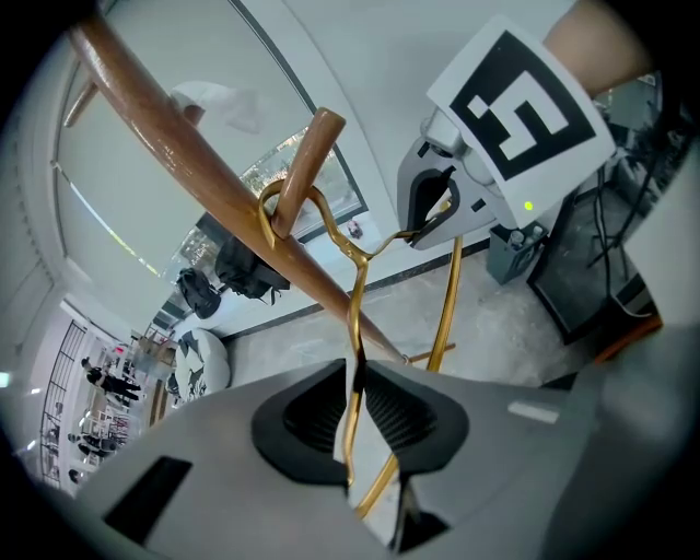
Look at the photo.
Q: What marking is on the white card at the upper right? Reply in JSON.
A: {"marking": "black and white square fiducial-style pattern"}
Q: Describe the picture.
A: A fisheye view shows two grippers holding a gold-coloured hanger hooked on a peg of a brown wooden pole, in a bright room with a grey floor.
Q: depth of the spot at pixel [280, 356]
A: about 110.4 cm
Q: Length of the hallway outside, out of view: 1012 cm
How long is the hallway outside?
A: 1012 cm
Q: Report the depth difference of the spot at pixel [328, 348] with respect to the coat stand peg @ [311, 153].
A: about 90.6 cm
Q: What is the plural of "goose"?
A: Geese
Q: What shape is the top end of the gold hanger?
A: It is curved into a hook.
